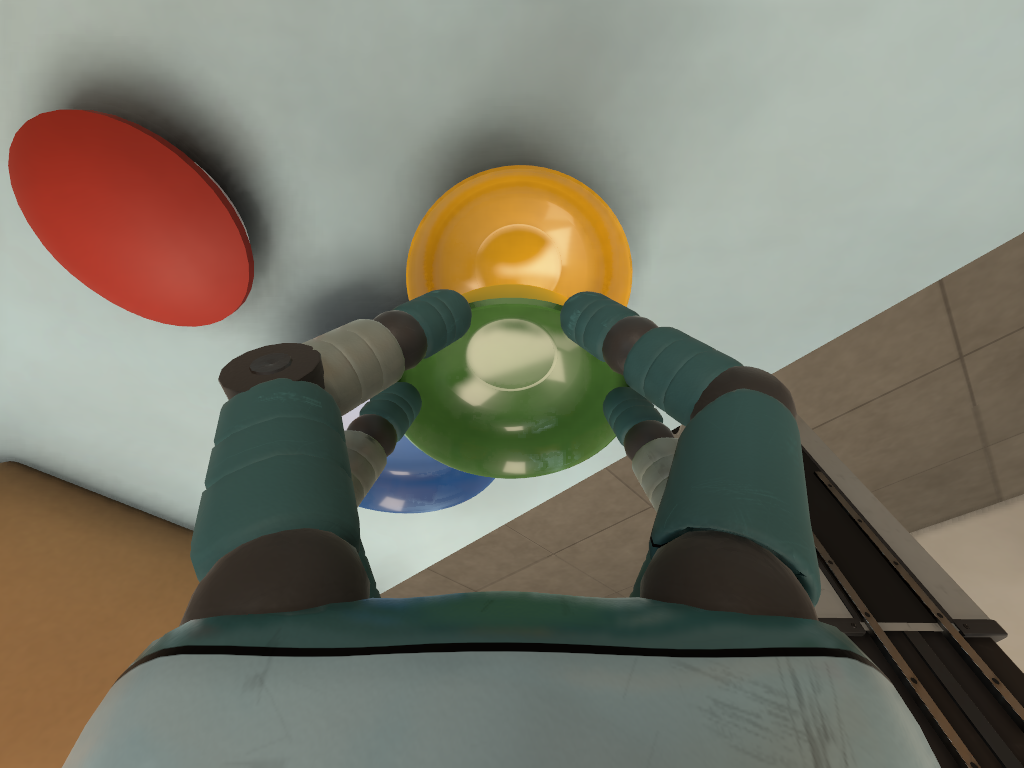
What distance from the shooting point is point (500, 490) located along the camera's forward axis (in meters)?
0.429

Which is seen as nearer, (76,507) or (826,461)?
(76,507)

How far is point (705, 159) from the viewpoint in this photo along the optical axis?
9.28 inches

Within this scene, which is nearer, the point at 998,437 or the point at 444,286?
the point at 444,286

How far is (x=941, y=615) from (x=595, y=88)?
645 mm

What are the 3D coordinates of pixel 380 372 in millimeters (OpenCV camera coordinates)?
(-30, -3, 86)

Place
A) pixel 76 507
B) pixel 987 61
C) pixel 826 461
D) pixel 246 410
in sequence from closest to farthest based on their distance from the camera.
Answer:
pixel 246 410 → pixel 987 61 → pixel 76 507 → pixel 826 461

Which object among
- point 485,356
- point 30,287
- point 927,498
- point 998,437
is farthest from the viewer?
point 927,498

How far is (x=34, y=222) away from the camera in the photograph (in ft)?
0.691

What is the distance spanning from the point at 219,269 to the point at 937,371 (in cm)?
198.4

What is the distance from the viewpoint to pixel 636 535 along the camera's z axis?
190.3 centimetres

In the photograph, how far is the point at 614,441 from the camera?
15.08 inches

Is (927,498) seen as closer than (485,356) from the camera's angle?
No

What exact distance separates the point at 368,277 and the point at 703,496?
28.1 centimetres

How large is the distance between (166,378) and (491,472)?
34.0cm

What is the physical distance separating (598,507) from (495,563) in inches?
27.83

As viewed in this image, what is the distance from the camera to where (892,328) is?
120.7 cm

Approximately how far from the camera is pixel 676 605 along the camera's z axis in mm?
40

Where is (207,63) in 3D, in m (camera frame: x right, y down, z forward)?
(-0.169, -0.178, 0.208)

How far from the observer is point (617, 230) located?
213 mm

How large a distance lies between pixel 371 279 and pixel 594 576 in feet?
7.495

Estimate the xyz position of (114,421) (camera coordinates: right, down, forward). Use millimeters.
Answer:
(-386, 36, 364)

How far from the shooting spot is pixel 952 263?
0.276m
